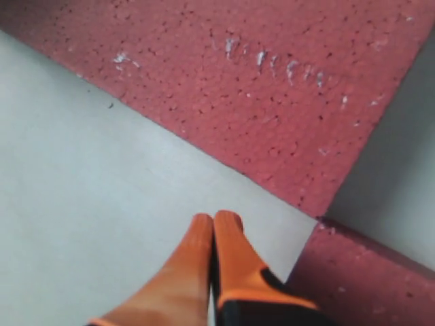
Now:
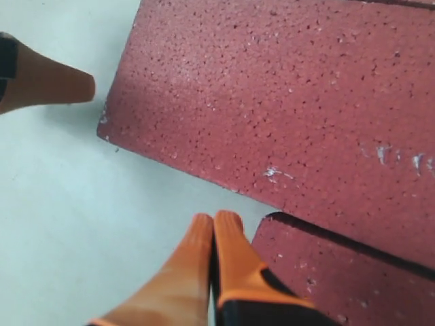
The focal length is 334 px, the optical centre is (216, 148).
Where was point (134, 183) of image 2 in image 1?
[128, 152]
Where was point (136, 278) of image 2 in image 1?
[116, 274]
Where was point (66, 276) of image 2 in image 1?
[26, 258]
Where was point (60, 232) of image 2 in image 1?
[25, 202]
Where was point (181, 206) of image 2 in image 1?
[186, 188]
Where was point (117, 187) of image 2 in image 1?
[104, 154]
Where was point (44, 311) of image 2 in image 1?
out of view
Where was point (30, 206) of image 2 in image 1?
out of view
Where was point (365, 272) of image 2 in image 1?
out of view
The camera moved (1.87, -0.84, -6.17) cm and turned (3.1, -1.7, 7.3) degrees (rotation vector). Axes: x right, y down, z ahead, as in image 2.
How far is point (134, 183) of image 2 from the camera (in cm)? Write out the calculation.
Same point in image 1: (128, 152)
Lens distortion: small
Corrected for the turn = (128, 152) rotated by (-3.1, 1.7, -7.3) degrees = (141, 180)
Parallax in x = 141 - 134 = 7 px, too small to triangulate
Depth: about 26.6 cm
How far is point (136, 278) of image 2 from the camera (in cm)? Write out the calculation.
Same point in image 1: (116, 274)
Lens distortion: small
Corrected for the turn = (116, 274) rotated by (-3.1, 1.7, -7.3) degrees = (143, 305)
Parallax in y = 305 - 278 = 27 px
Pixels from centre = 305 - 148 = 157 px
Depth = (focal length * move down - pixels from centre * move ahead) / parallax = (334 * (-0.84) - 157 * (-6.17)) / 27 = (-280.56 - (-968.69)) / 27 = 688.13 / 27 = 25.5 cm
